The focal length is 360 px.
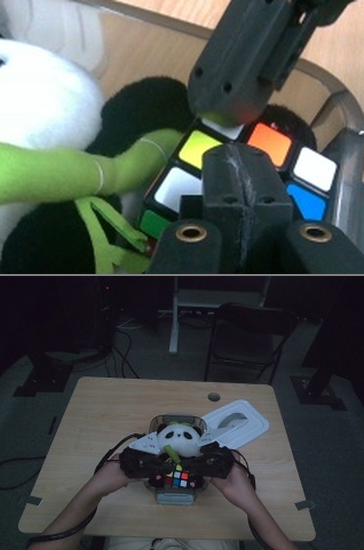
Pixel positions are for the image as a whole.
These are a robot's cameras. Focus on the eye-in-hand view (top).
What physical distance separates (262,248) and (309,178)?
36 mm

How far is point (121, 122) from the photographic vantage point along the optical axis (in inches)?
6.90

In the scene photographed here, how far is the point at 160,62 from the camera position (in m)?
0.194

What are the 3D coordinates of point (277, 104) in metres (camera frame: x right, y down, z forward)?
(0.046, -0.015, 0.173)

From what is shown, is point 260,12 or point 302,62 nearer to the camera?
point 260,12

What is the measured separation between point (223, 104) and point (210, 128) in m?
0.012

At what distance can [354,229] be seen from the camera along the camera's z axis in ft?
0.455

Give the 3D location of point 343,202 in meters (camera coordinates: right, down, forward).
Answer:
(0.065, 0.026, 0.143)

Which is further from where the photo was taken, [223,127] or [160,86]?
[160,86]

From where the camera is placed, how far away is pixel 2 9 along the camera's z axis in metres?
0.204

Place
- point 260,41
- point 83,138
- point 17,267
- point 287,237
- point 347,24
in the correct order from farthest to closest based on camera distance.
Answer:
point 347,24
point 83,138
point 17,267
point 260,41
point 287,237

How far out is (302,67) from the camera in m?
0.171

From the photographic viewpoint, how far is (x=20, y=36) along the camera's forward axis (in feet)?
0.686

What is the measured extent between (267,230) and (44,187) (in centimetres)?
6.9

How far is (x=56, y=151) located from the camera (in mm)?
118

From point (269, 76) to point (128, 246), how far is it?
0.228 ft

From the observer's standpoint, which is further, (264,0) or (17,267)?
(17,267)

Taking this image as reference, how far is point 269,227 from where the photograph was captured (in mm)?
73

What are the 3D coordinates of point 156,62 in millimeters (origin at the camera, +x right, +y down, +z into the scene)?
(-13, -38, 195)

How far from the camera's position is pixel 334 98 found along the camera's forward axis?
0.544ft

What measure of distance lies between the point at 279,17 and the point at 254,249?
65 mm

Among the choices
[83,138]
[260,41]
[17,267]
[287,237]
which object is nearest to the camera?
[287,237]

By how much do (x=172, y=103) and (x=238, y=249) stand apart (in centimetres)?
11.0
